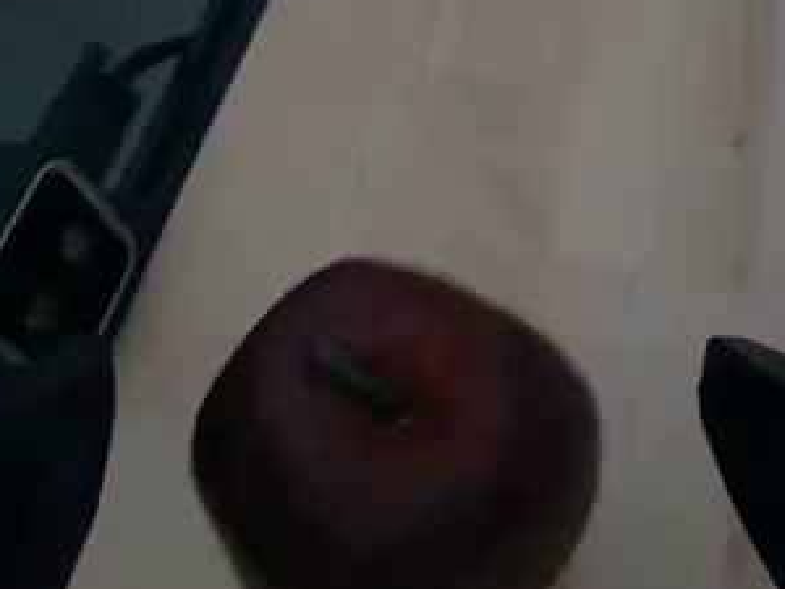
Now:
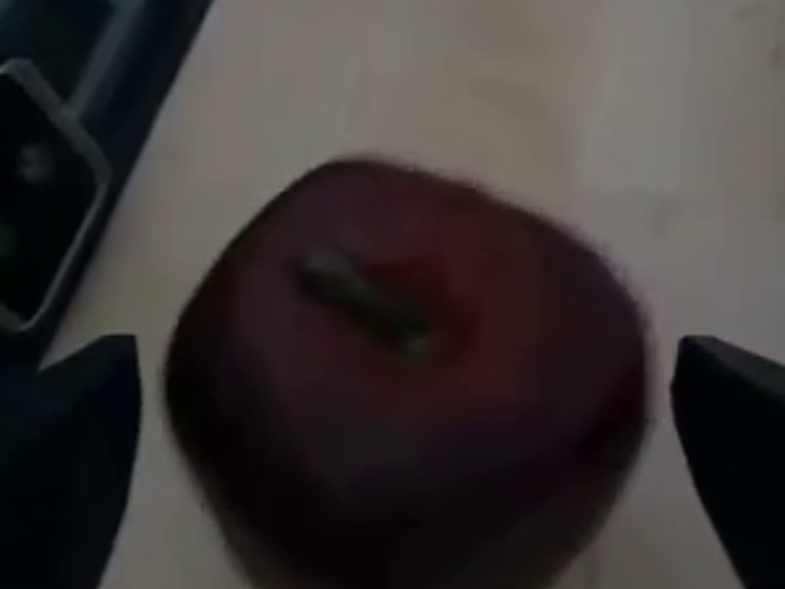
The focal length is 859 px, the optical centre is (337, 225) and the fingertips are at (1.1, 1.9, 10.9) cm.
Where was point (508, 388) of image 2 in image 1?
[477, 458]
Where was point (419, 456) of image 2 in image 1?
[404, 514]
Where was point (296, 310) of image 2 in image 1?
[306, 392]
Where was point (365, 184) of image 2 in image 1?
[363, 287]
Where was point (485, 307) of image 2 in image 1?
[458, 393]
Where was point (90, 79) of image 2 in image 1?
[120, 162]
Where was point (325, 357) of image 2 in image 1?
[329, 433]
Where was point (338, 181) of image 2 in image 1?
[342, 284]
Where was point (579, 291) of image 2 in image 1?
[535, 379]
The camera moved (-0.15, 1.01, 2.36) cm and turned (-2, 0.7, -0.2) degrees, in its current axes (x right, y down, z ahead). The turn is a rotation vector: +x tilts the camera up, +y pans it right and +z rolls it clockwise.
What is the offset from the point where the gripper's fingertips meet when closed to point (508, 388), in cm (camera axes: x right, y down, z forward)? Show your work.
Same point in image 1: (477, 458)
Lens distortion: small
With the camera's turn undone = (477, 458) rotated by (2, -0.7, 0.2) degrees = (464, 426)
Disparity in x = 464 - 508 = -44 px
Pixels from centre = 464 - 337 = 127 px
Depth = (focal length * move right - pixels from centre * move ahead) / disparity = (859 * (-0.15) - 127 * 2.36) / (-44) = (-128.85 - 299.72) / (-44) = -428.57 / (-44) = 9.7 cm
Right of the camera = (x - centre x) * depth / focal length = (508 - 337) * 9.7 / 859 = 1.9 cm
Down from the camera = (y - centre y) * depth / focal length = (388 - 225) * 9.7 / 859 = 1.8 cm
Offset = (right, down, depth) - fingertips = (1.9, 1.8, 9.7) - (1.1, 1.9, 10.9) = (0.8, -0.1, -1.2) cm
Between the fingers? yes
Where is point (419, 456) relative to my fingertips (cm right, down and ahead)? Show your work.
Same point in image 1: (404, 514)
Lens distortion: small
With the camera's turn undone = (404, 514) rotated by (2, -0.7, 0.2) degrees = (392, 481)
Disparity in x = 392 - 419 = -27 px
Pixels from centre = 392 - 337 = 55 px
Depth = (focal length * move right - pixels from centre * move ahead) / disparity = (859 * (-0.15) - 55 * 2.36) / (-27) = (-128.85 - 129.8) / (-27) = -258.65 / (-27) = 9.6 cm
Right of the camera = (x - centre x) * depth / focal length = (419 - 337) * 9.6 / 859 = 0.9 cm
Down from the camera = (y - centre y) * depth / focal length = (456 - 225) * 9.6 / 859 = 2.6 cm
Offset = (right, down, depth) - fingertips = (0.9, 2.6, 9.6) - (1.1, 1.9, 10.9) = (-0.2, 0.7, -1.3) cm
Between the fingers? yes
